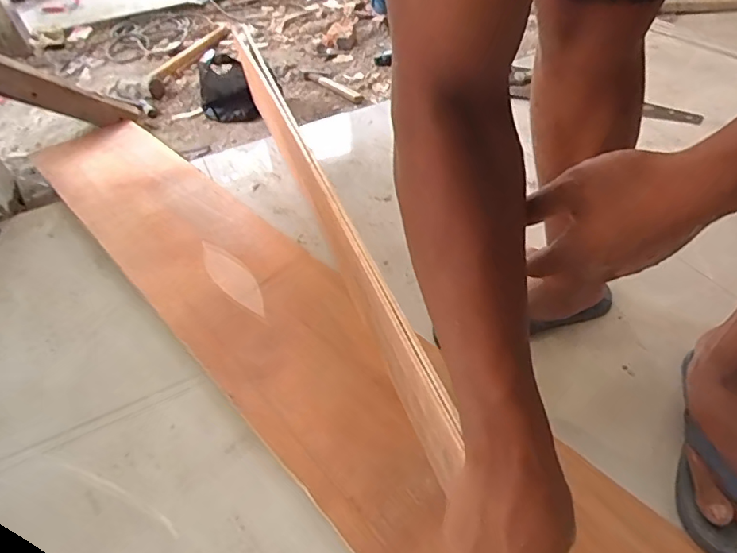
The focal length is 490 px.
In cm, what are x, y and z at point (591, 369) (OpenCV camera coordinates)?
(29.9, 12.4, 64.6)

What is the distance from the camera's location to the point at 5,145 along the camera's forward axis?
1454 millimetres

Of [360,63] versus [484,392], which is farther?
[360,63]

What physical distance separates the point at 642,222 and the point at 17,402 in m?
0.798

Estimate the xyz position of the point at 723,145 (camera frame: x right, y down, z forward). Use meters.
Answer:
(0.199, -0.073, 0.266)

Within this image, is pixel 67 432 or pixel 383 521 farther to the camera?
pixel 67 432

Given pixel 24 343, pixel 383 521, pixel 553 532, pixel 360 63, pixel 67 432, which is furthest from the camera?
pixel 360 63

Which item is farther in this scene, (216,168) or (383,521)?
(216,168)

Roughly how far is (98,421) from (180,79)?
47.71 inches

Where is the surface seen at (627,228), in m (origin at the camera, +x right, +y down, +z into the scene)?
(0.160, -0.030, 0.297)

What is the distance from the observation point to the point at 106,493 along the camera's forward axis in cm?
59.8

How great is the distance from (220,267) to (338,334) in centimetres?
27.1

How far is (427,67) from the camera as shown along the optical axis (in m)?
0.255

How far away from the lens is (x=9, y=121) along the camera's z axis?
152.5 cm

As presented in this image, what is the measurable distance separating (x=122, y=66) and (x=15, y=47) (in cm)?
58.7

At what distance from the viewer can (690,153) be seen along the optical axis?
0.277 m

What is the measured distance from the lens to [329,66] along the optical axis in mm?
1507

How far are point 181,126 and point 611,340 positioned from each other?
117.5 centimetres

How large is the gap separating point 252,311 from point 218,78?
2.610 ft

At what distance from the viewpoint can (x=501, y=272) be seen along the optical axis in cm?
31.1

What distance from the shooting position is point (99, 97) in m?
1.312

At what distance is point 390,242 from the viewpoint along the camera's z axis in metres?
0.860

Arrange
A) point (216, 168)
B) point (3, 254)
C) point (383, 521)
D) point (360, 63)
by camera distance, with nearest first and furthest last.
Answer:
point (383, 521) < point (3, 254) < point (216, 168) < point (360, 63)
